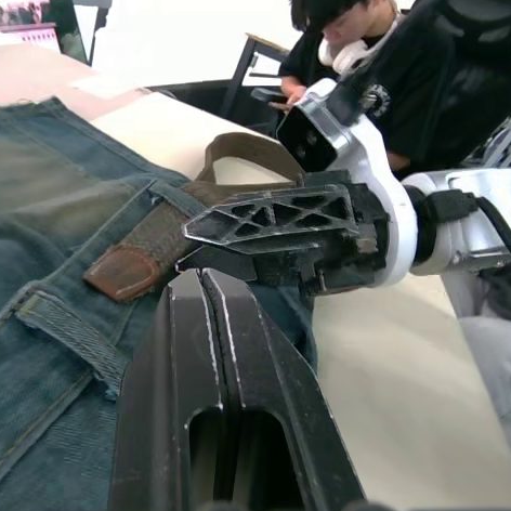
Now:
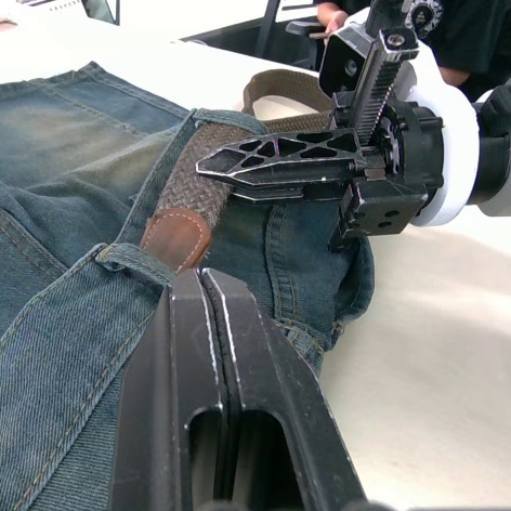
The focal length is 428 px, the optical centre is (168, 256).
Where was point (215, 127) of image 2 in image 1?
[169, 187]
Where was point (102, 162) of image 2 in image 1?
[46, 205]
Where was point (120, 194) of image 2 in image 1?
[60, 243]
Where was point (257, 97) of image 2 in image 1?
[218, 157]
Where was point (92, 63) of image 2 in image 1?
[54, 98]
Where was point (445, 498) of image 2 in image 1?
out of view
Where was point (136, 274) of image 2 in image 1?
[58, 346]
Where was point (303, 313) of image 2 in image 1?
hidden
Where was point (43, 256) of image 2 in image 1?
out of view
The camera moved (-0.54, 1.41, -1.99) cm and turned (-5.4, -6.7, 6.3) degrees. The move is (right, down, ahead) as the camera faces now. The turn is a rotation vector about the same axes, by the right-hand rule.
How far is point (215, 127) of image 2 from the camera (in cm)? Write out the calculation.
Match in image 1: (169, 187)
Lens distortion: small
Corrected for the turn = (169, 187) rotated by (5.4, 6.7, -6.3) degrees = (210, 142)
Disparity in y = 142 - 127 = 15 px
Pixels from centre = 142 - 256 = -114 px
Depth = (focal length · move down - pixels from centre · move ahead) / disparity = (428 · 1.41 - (-114) · (-1.99)) / 15 = (603.48 - 226.86) / 15 = 376.62 / 15 = 25.1 cm
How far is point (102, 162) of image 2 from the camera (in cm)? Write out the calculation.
Match in image 1: (46, 205)
Lens distortion: small
Corrected for the turn = (46, 205) rotated by (5.4, 6.7, -6.3) degrees = (90, 176)
Disparity in y = 176 - 162 = 14 px
Pixels from centre = 176 - 256 = -80 px
Depth = (focal length · move down - pixels from centre · move ahead) / disparity = (428 · 1.41 - (-80) · (-1.99)) / 14 = (603.48 - 159.2) / 14 = 444.28 / 14 = 31.7 cm
